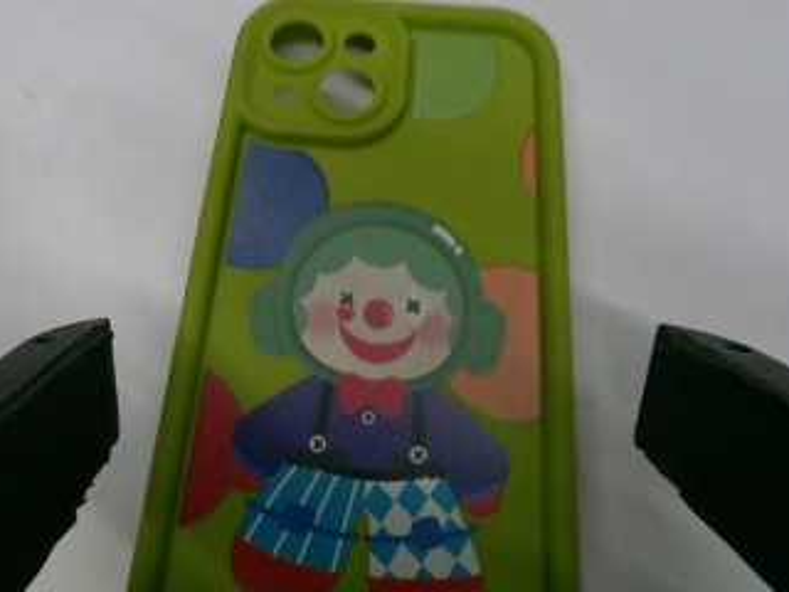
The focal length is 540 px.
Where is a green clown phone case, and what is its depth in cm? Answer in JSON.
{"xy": [363, 469], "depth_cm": 9.6}
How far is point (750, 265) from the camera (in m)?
0.11
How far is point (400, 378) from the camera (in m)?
0.10
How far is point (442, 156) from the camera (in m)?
0.12
